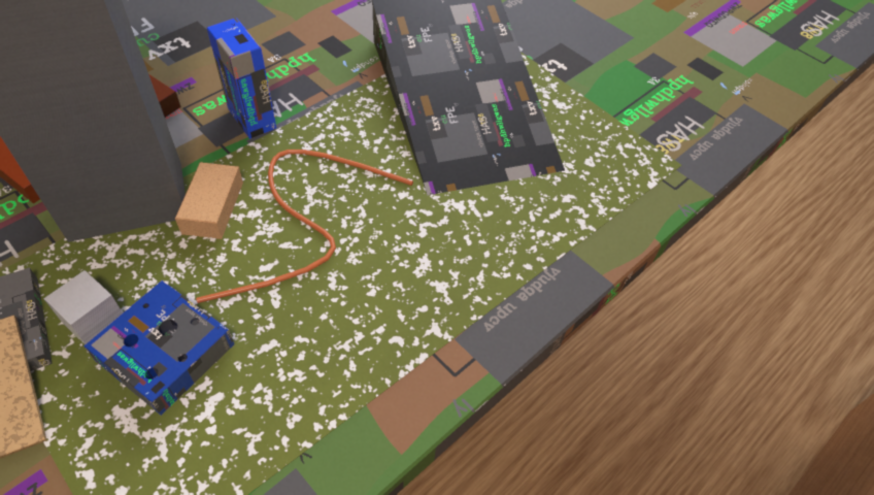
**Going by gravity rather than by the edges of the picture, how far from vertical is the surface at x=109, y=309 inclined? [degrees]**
0

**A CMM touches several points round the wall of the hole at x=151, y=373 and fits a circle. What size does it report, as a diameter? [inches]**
0.3

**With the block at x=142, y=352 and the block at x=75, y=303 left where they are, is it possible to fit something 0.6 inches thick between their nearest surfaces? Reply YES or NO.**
NO

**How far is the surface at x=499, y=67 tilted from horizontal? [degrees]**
13

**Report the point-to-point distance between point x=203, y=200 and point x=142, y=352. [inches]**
5.3

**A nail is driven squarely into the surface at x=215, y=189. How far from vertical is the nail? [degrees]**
0

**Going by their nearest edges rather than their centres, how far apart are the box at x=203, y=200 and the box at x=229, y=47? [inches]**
2.1

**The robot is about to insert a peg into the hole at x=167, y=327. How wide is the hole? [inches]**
0.5

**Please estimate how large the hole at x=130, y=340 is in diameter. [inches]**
0.4

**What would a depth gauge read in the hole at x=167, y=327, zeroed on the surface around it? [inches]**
0.5

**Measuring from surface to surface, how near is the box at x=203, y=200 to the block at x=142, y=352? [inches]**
2.2

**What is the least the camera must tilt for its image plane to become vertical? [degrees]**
53

